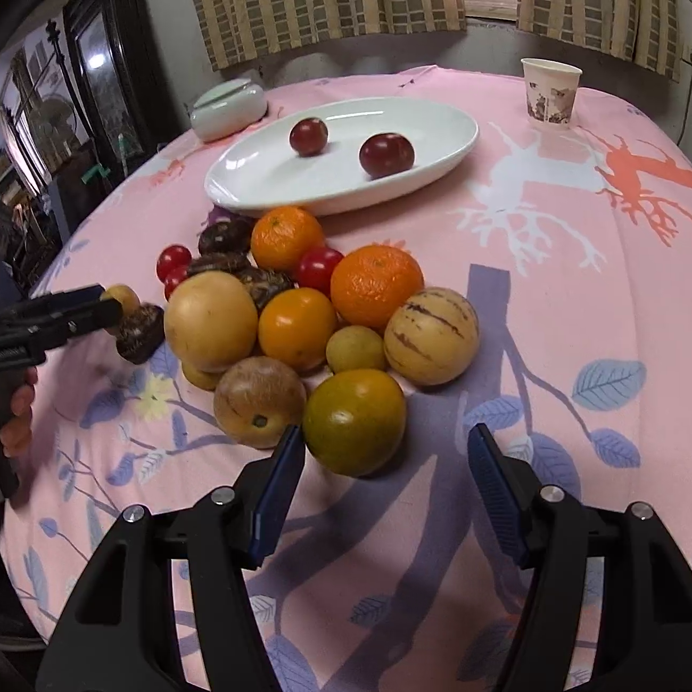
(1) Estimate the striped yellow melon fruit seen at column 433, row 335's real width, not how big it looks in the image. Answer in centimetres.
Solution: About 3.9cm.
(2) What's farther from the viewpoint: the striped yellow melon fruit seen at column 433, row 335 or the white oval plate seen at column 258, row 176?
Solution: The white oval plate, I'd say.
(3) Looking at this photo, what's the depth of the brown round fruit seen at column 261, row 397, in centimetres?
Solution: Maybe 11.8cm.
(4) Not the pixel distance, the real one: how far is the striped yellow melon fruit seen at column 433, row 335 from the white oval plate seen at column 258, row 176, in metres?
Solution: Looks like 0.273m.
